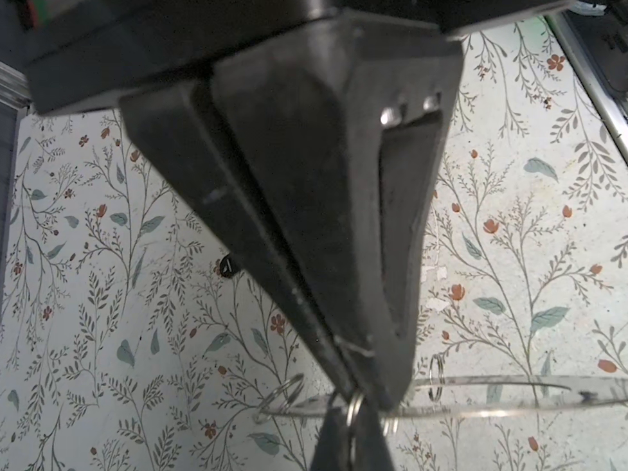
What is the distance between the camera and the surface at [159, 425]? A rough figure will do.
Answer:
Around 449 mm.
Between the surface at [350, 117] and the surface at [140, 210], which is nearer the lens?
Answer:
The surface at [350, 117].
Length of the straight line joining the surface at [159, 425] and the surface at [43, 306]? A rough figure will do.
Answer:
Around 231 mm.
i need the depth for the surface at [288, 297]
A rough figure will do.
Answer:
Around 86 mm.
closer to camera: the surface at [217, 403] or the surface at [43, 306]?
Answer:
The surface at [217, 403].
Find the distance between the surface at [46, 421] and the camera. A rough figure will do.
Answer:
Around 516 mm.
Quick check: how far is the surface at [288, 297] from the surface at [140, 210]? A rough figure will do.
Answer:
Around 485 mm.
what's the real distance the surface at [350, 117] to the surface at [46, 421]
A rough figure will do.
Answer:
Around 577 mm.
